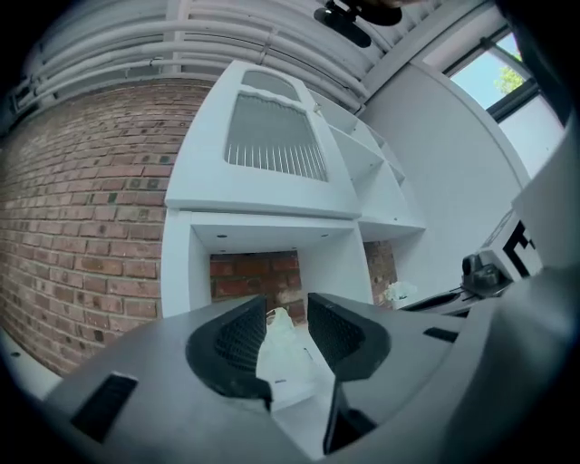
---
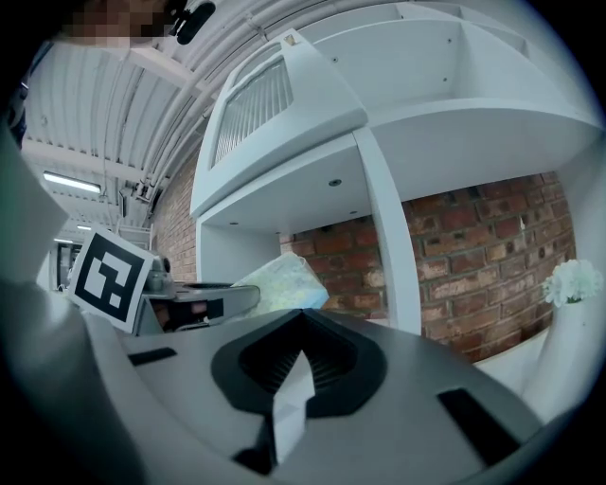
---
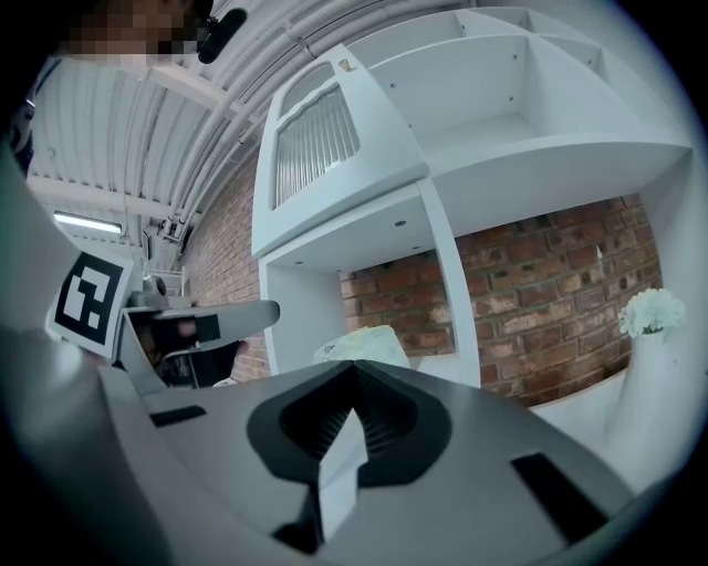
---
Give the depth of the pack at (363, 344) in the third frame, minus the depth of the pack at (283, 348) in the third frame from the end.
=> 0.086 metres
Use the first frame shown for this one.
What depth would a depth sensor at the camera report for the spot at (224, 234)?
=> about 0.175 metres
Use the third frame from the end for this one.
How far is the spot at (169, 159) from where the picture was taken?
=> about 0.406 metres
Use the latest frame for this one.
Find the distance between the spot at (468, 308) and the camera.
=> about 0.120 metres
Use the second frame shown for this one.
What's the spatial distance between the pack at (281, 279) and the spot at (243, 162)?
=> about 0.155 metres
